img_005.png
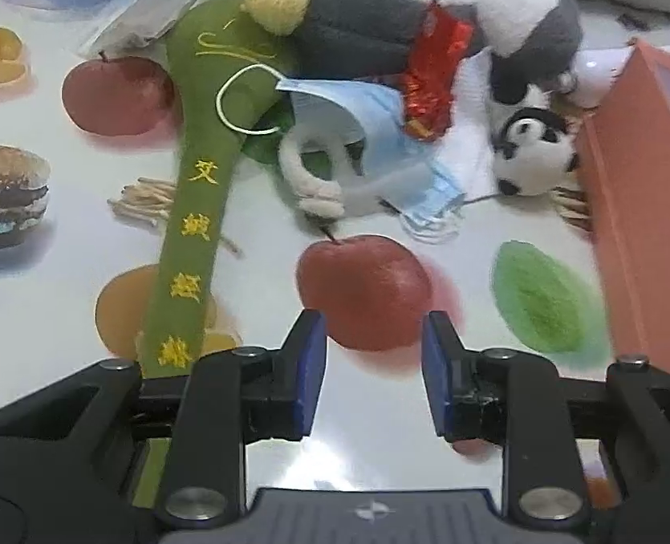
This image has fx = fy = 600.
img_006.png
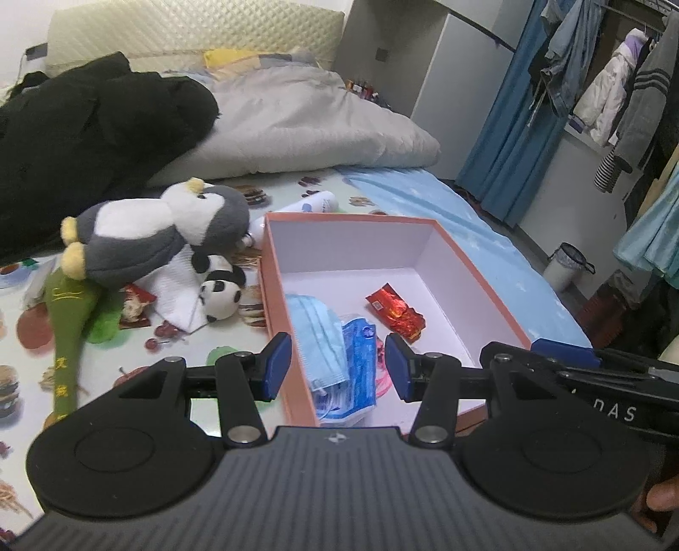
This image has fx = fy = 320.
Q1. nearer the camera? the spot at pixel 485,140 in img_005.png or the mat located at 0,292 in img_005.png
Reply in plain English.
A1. The mat located at 0,292 in img_005.png.

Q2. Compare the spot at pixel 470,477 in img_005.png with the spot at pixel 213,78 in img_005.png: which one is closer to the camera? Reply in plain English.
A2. Looks like the spot at pixel 470,477 in img_005.png.

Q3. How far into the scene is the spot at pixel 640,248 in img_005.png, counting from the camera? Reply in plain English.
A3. That's 377 mm.

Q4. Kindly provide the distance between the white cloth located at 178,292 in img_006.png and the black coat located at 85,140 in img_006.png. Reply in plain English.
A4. Around 366 mm.

